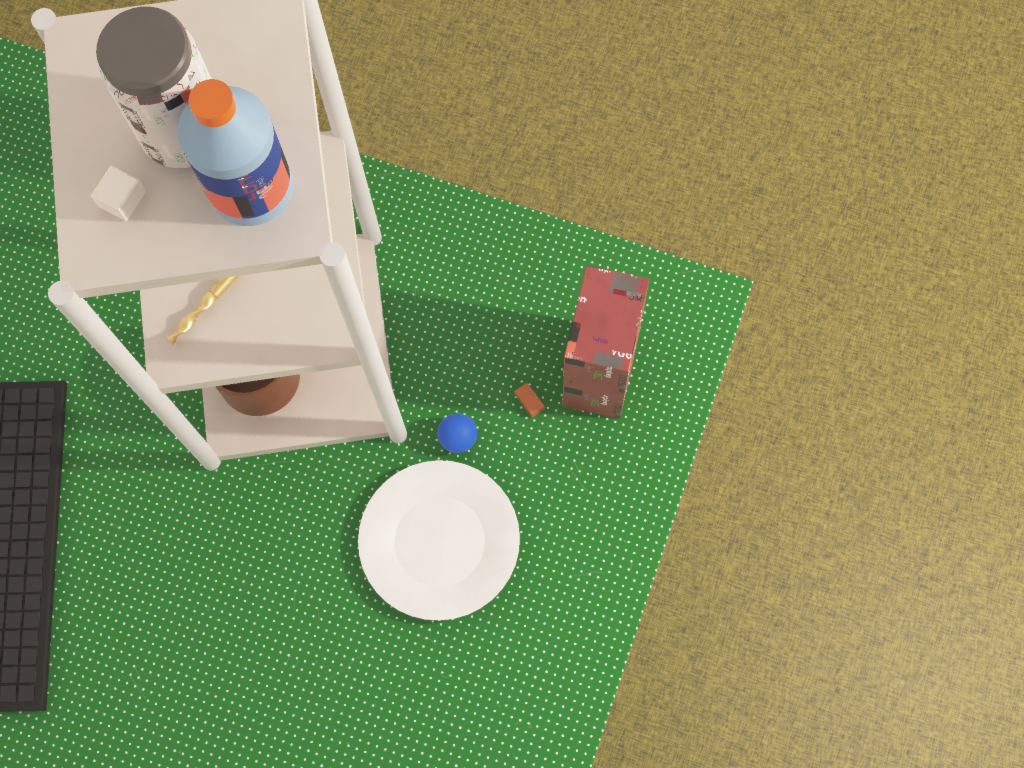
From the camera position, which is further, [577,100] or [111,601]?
[577,100]

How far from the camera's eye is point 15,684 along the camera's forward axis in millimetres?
1605

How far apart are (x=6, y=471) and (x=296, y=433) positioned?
0.318 metres

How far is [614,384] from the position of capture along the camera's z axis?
1.567 meters

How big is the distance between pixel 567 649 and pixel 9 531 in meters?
0.611

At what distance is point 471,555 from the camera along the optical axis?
1643 millimetres

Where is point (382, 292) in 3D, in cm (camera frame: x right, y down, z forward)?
(-14.6, -10.3, 173.4)

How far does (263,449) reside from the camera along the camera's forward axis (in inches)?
65.67

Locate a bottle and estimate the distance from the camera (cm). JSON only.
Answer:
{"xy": [235, 153], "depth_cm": 106.8}

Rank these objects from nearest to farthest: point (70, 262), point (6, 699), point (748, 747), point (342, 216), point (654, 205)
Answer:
point (70, 262), point (342, 216), point (6, 699), point (748, 747), point (654, 205)

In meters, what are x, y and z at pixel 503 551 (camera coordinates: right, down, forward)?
(-0.009, 0.178, 1.635)

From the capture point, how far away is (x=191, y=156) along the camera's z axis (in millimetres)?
1075

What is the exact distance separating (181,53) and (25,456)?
742 mm

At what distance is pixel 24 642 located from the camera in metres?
1.614

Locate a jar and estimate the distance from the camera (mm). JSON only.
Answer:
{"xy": [151, 76], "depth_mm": 1062}

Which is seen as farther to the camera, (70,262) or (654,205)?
(654,205)

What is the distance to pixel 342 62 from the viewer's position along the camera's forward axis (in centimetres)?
272.6

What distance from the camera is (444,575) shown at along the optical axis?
1.638 metres

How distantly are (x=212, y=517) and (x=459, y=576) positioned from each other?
0.277m
